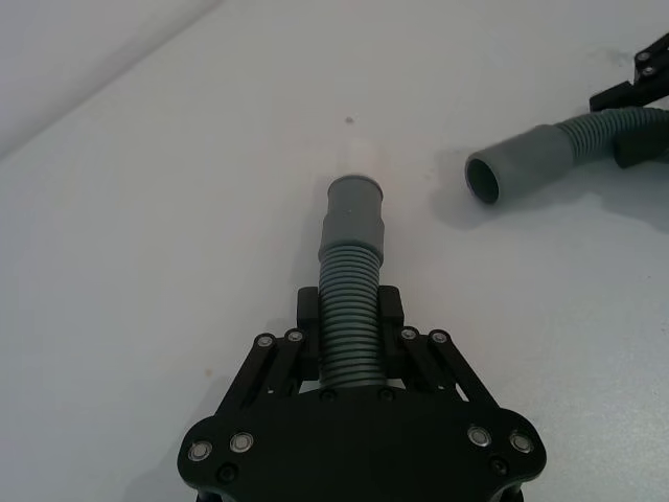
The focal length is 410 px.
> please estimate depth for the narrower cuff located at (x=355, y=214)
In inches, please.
I'd say 6.2 inches.
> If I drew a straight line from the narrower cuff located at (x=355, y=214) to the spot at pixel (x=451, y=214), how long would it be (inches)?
The distance is about 1.8 inches.
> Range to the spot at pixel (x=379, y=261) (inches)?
Maybe 6.2 inches.
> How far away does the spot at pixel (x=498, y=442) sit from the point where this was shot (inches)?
I'd say 3.6 inches.
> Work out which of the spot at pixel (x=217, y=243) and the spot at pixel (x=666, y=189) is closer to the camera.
The spot at pixel (x=217, y=243).
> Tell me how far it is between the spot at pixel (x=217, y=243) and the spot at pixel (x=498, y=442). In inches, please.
Best guess: 4.6 inches.
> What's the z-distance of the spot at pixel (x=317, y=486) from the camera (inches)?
That's 3.2 inches.
